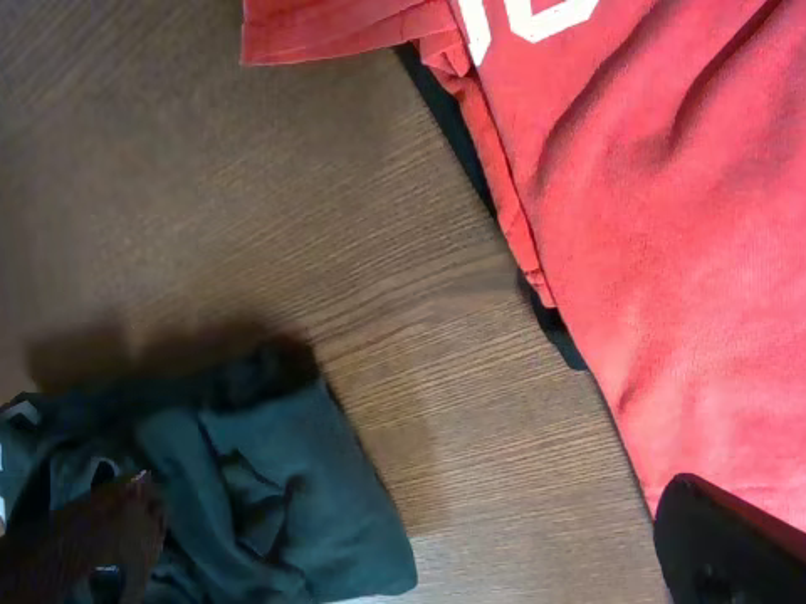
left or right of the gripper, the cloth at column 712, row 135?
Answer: right
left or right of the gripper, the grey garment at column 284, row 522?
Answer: left
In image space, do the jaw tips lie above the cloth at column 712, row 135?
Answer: no
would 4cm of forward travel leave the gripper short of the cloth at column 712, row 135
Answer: yes
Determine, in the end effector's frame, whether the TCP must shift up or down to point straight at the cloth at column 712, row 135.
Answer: up
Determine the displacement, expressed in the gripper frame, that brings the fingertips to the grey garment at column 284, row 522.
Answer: left: 5.8cm, then down: 12.9cm, then forward: 11.5cm
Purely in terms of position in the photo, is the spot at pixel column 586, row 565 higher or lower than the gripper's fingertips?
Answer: lower
